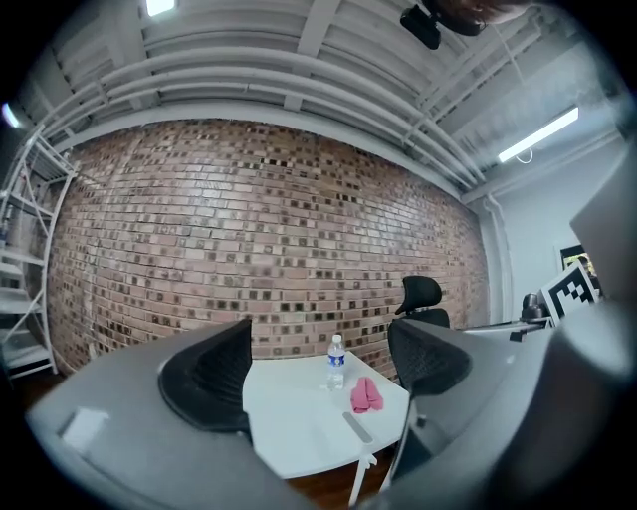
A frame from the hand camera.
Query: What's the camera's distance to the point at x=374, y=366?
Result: The camera is 0.829 m from the point at x=374, y=366.
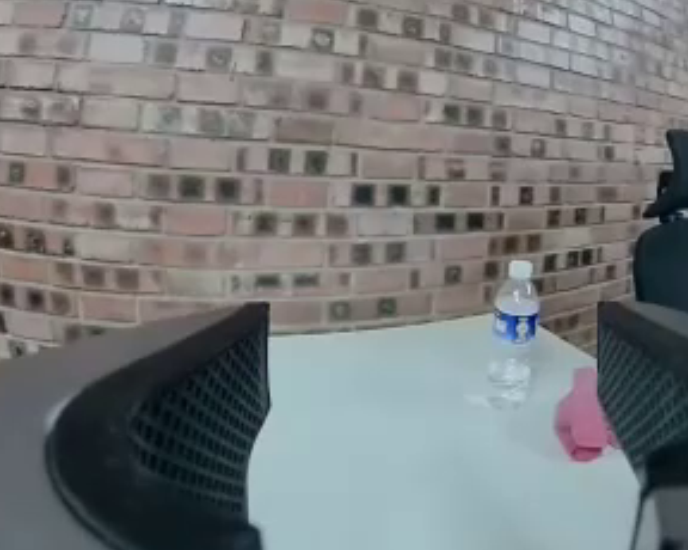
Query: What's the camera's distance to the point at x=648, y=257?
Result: The camera is 0.468 m from the point at x=648, y=257.
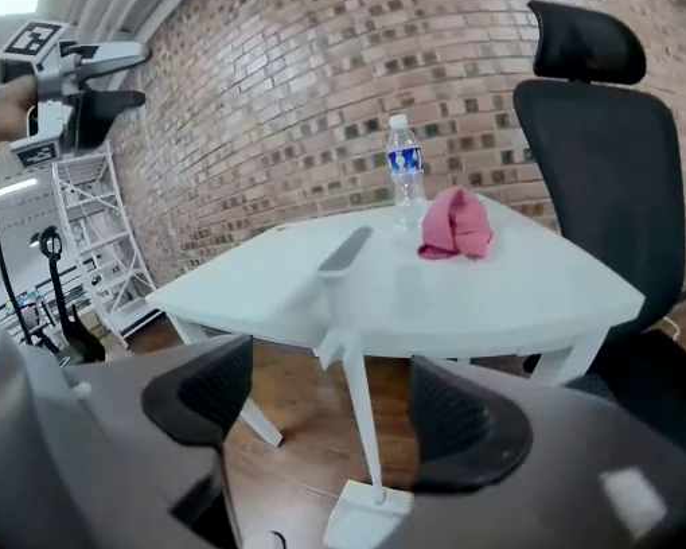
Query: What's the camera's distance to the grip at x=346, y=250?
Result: The camera is 0.171 m from the grip at x=346, y=250.
